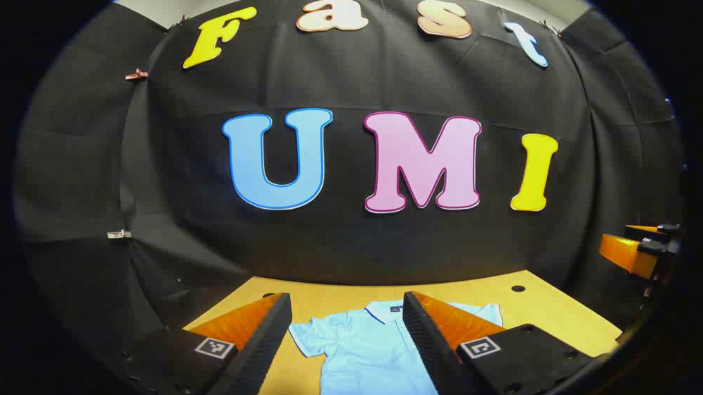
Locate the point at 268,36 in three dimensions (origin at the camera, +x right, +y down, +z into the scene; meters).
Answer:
(-0.284, -0.620, 0.548)

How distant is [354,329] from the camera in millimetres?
493

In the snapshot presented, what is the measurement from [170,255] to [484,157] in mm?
1093

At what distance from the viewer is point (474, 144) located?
0.598 m

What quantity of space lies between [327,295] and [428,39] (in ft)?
3.353

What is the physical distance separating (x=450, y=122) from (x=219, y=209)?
762 mm

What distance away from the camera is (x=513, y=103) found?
58.0 cm

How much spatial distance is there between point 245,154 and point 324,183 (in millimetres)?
252

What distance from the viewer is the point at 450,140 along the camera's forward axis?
0.596m

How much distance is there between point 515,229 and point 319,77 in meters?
0.853

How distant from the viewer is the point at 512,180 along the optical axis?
0.614 meters

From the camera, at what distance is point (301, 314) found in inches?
21.72

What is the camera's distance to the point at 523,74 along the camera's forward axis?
562 mm

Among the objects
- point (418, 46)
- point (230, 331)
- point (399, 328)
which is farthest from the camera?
point (418, 46)

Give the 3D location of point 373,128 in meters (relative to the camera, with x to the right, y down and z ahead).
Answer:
(0.060, -0.210, 0.590)

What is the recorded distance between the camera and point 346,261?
27.58 inches

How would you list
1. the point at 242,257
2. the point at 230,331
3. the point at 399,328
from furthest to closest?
the point at 242,257
the point at 399,328
the point at 230,331

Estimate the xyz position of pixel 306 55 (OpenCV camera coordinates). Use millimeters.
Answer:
(-138, -493, 562)

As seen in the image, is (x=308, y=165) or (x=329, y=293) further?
(x=329, y=293)

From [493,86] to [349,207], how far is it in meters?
0.671

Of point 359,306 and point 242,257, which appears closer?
point 359,306

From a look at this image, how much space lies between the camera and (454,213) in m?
0.636

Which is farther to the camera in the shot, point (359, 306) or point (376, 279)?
point (376, 279)
